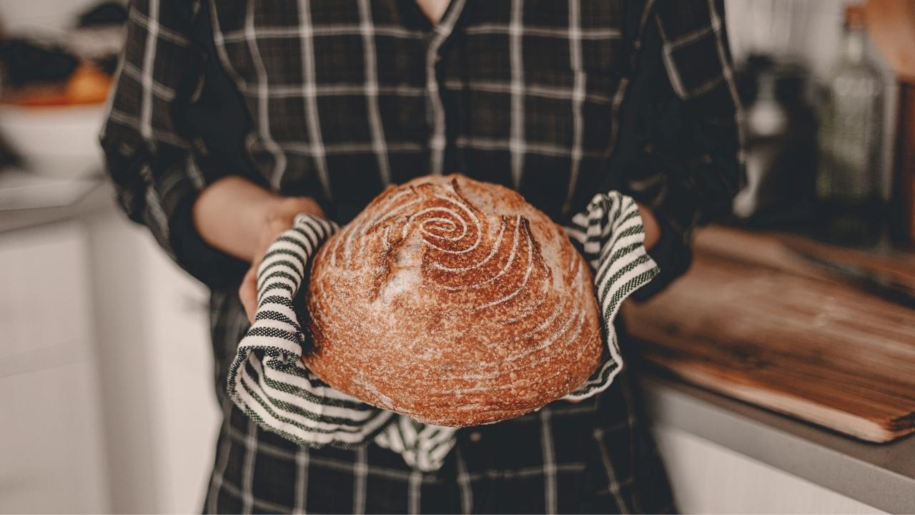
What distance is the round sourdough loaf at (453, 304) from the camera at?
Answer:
0.895 m.
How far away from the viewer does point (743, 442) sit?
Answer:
1.105 m.
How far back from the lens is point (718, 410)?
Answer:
1.120 m.
